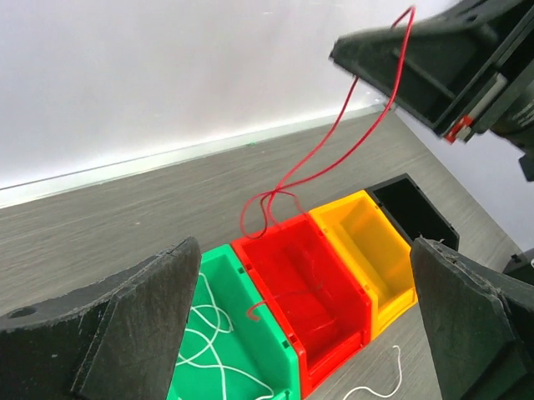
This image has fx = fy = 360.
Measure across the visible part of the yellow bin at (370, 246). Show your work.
True span ≈ 18.3 cm
Edge pixels: (343, 197), (402, 313)
Span in pixels = √((402 - 343)² + (313 - 197)²) = 130 px
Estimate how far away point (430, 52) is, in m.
0.219
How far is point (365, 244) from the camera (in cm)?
57.2
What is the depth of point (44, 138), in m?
0.397
